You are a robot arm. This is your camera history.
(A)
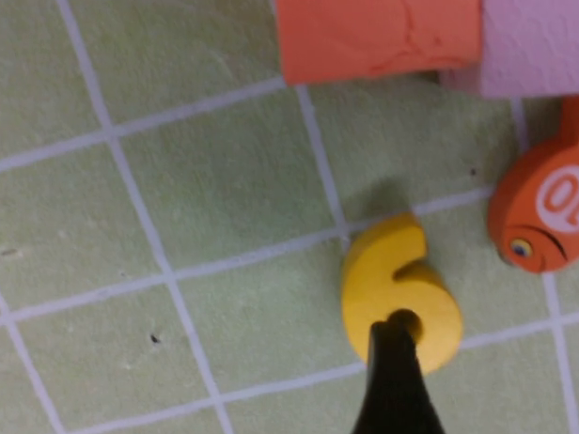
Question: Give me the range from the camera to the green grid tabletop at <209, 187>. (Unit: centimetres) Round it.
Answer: 14 cm

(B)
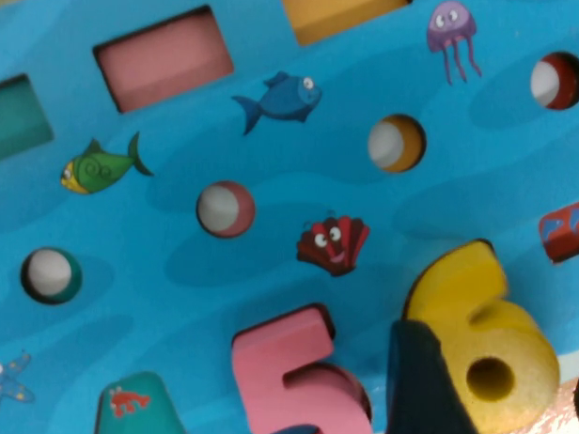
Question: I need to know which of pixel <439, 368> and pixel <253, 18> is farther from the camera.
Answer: pixel <253, 18>

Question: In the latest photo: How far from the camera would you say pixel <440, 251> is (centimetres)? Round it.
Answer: 13 cm

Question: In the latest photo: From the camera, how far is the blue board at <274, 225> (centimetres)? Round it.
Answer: 12 cm

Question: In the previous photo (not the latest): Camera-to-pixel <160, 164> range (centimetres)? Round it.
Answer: 14 cm

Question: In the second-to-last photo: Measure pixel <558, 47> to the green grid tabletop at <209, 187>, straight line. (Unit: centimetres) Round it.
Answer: 8 cm

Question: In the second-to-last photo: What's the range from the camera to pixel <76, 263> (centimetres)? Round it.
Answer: 15 cm

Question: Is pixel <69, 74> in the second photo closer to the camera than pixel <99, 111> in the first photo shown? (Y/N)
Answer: Y

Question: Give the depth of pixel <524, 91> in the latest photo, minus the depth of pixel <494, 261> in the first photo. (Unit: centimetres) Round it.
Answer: -2 cm

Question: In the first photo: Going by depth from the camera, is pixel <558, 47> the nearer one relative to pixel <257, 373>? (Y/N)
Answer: Y

